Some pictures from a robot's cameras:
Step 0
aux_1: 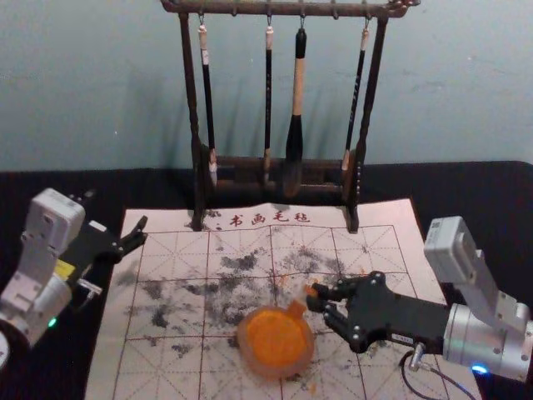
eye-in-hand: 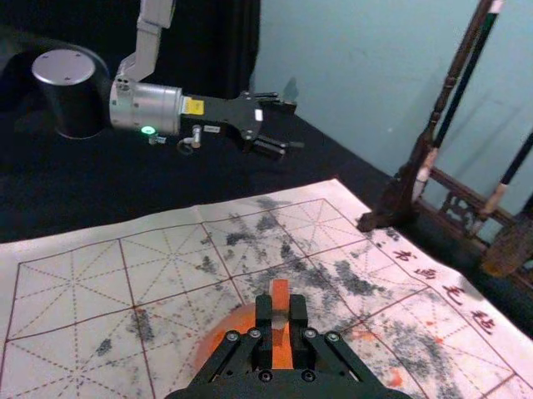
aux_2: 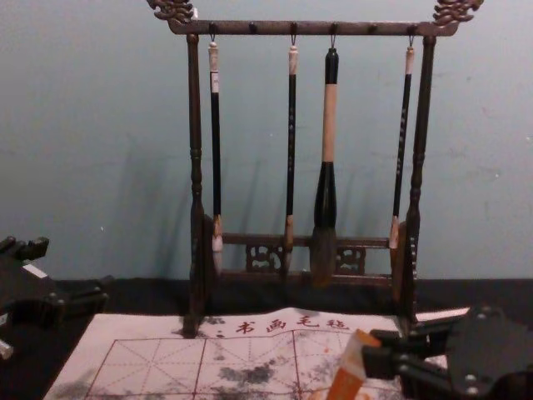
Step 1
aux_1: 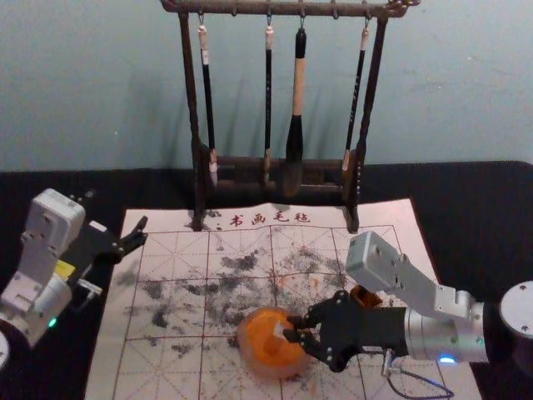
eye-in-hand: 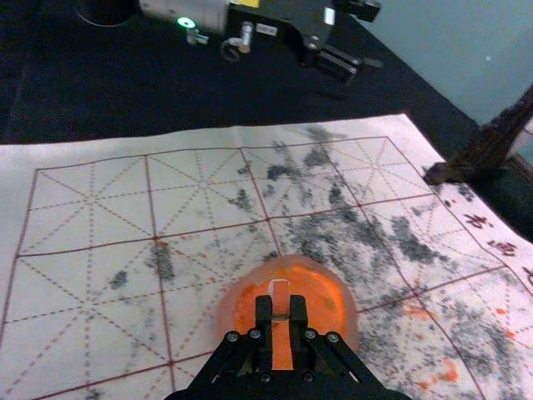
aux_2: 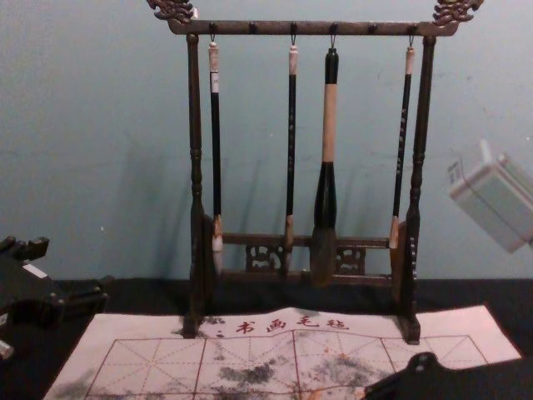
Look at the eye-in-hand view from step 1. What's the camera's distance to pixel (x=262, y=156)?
358 mm.
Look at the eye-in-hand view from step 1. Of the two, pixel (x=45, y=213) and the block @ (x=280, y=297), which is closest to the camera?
The block @ (x=280, y=297).
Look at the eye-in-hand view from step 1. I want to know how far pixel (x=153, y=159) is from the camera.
330 mm.
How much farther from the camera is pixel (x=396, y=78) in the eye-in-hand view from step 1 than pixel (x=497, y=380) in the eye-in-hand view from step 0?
246 mm.
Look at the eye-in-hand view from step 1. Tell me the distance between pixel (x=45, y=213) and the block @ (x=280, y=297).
226 mm.
